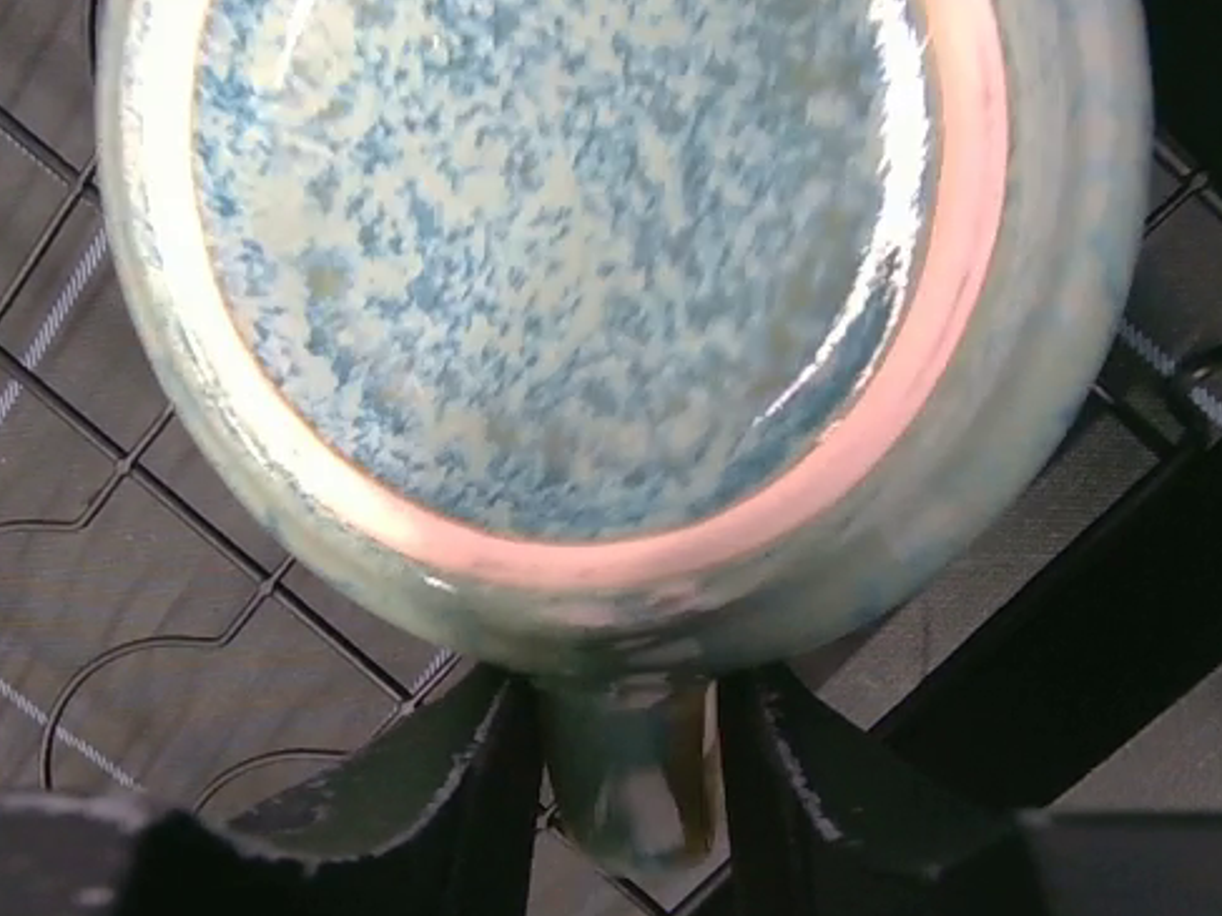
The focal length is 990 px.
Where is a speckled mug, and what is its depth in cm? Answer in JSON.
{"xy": [598, 254], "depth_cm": 8.1}
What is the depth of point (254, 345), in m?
0.089
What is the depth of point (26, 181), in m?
0.201
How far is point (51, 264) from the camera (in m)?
0.204
